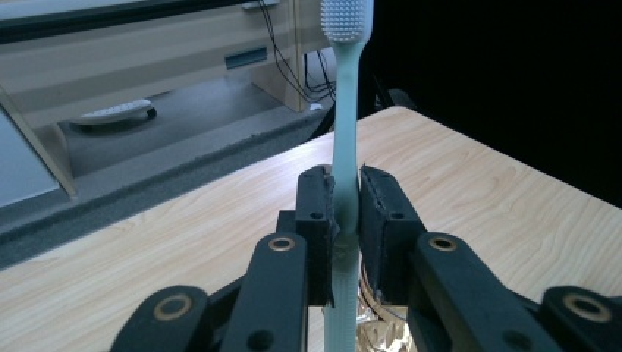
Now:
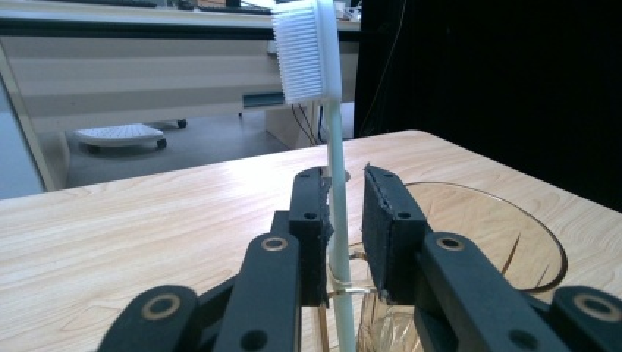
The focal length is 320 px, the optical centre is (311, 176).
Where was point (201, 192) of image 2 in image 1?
[222, 210]
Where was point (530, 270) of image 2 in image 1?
hidden
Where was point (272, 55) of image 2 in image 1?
[248, 9]
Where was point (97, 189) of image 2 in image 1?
[138, 221]
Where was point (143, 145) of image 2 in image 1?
[133, 118]
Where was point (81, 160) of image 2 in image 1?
[77, 142]
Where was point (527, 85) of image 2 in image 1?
[508, 20]
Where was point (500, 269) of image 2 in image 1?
hidden
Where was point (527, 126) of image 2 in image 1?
[508, 63]
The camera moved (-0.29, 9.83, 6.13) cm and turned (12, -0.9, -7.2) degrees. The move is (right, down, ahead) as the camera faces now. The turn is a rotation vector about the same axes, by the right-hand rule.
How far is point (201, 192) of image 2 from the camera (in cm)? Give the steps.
In image 1: (222, 210)
Lens distortion: small
Without the rotation = (222, 210) rotated by (-12, 0.9, 7.2) degrees = (216, 268)
Disparity in y = 268 − 192 = 76 px
Pixels from centre = 268 − 176 = 92 px
Depth = (focal length × move down − pixels from centre × move ahead) ÷ disparity = (320 × 9.83 − 92 × 6.13) ÷ 76 = (3145.6 − 563.96) ÷ 76 = 2581.64 ÷ 76 = 34.0 cm
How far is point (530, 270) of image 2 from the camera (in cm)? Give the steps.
In image 1: hidden, so can't triangulate
Depth by eye ≈ 14.3 cm
